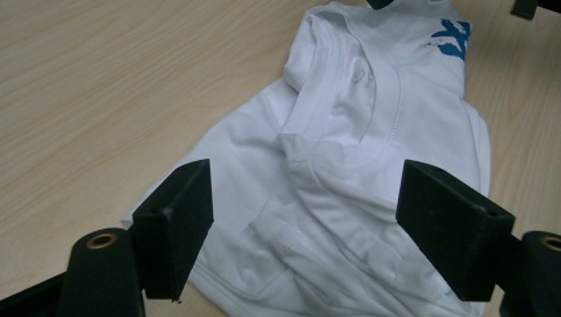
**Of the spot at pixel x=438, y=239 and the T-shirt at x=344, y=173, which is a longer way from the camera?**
The T-shirt at x=344, y=173

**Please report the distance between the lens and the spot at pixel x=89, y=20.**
23.8 cm

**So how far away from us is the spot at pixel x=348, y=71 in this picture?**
19.7 cm

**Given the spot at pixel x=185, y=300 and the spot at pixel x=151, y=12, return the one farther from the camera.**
The spot at pixel x=151, y=12

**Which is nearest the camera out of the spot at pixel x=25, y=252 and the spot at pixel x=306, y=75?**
The spot at pixel x=25, y=252

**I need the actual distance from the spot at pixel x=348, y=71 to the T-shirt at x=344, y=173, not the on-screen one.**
8.1 cm

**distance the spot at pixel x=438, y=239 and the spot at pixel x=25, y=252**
17.6 cm

